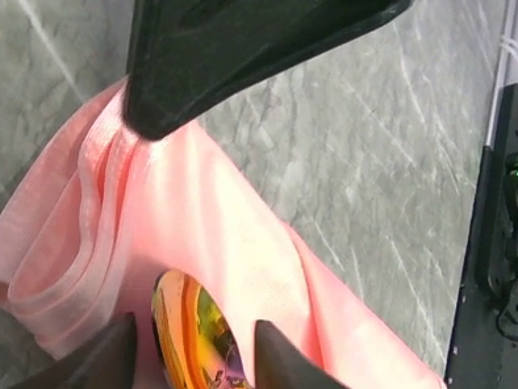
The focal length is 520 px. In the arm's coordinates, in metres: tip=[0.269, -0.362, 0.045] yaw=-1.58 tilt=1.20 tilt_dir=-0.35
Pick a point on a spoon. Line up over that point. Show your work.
Spoon: at (196, 344)
Where the gripper would land: (190, 331)
Error right in the image ≈ 0.003 m
Error up in the image ≈ -0.004 m
Image right, in the arm's axes = (cos(yaw), sin(yaw)) = (cos(-1.58), sin(-1.58)) = (-0.009, -1.000)
Image up, in the arm's axes = (-sin(yaw), cos(yaw)) = (1.000, -0.009)
Move = error right × image right + error up × image up = 0.003 × (-0.009, -1.000) + (-0.004) × (1.000, -0.009) = (-0.004, -0.003) m
New position = tip + move = (0.269, -0.362) + (-0.004, -0.003) = (0.265, -0.365) m
Distance to move = √((-0.004)² + (-0.003)²) = 0.005 m
Lined up to begin with (within 0.02 m)? 0.005 < 0.02, so yes
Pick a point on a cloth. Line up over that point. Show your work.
Cloth: at (115, 208)
Where the gripper would land: (190, 331)
Error right in the image ≈ -0.028 m
Error up in the image ≈ 0.031 m
Image right, in the arm's axes = (cos(yaw), sin(yaw)) = (cos(-1.58), sin(-1.58)) = (-0.009, -1.000)
Image up, in the arm's axes = (-sin(yaw), cos(yaw)) = (1.000, -0.009)
Move = error right × image right + error up × image up = -0.028 × (-0.009, -1.000) + 0.031 × (1.000, -0.009) = (0.031, 0.028) m
New position = tip + move = (0.269, -0.362) + (0.031, 0.028) = (0.300, -0.334) m
Distance to move = √(0.031² + 0.028²) = 0.042 m
Lined up to begin with (within 0.02 m)? 0.042 ≥ 0.02, so no
